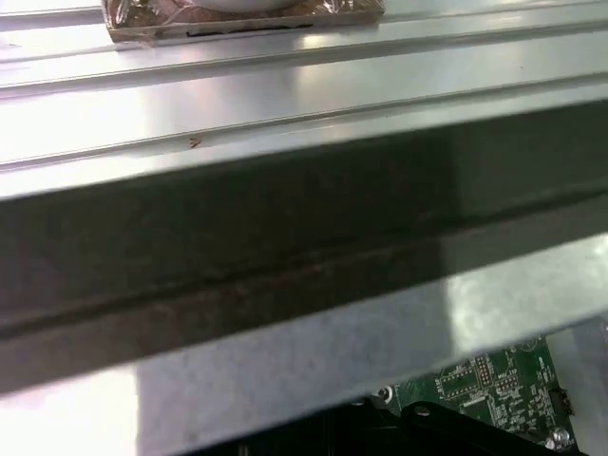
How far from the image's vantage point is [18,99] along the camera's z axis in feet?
0.62

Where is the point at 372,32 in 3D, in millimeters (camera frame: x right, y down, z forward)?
(45, -125, 234)

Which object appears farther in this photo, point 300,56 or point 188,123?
point 300,56

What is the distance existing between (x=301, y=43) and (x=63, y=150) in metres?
0.14

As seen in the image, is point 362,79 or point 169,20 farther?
point 362,79

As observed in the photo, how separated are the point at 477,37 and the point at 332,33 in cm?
10.2

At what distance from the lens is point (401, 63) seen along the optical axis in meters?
0.23

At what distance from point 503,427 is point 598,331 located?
0.298 ft

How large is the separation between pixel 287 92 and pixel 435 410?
0.588 ft

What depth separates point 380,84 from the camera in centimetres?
22.9

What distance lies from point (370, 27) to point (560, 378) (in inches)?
9.33

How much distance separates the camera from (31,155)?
0.18 m

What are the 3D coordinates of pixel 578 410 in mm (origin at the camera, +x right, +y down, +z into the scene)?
(156, 101, 210)

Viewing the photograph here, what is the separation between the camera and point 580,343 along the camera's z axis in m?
0.22

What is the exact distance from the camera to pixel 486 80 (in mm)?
244

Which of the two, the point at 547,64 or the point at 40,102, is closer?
the point at 40,102

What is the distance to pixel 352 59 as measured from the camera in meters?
0.23

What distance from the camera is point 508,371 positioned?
19.2cm

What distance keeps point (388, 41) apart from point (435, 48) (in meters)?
0.03

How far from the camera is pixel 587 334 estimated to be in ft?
0.72

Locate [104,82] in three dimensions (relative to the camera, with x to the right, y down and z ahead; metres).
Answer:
(-0.105, -0.080, 0.199)
